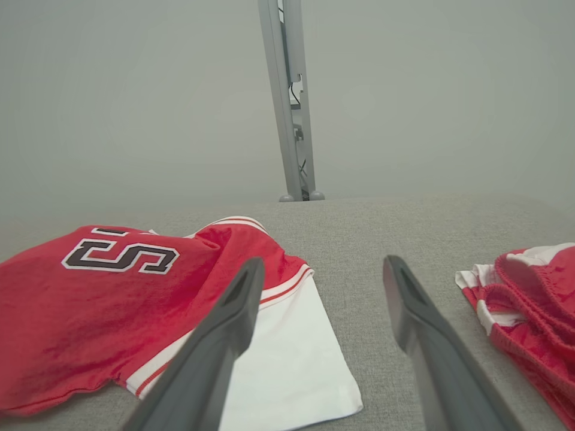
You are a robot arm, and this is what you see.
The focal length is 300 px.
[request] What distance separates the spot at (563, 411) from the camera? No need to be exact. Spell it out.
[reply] One hundred forty-four millimetres.
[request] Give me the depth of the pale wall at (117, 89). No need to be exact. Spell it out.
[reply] Six hundred seventy-three millimetres.
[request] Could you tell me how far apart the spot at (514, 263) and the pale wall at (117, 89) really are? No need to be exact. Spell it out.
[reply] Seven hundred sixty-four millimetres.
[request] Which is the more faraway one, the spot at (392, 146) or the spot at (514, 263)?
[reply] The spot at (392, 146).
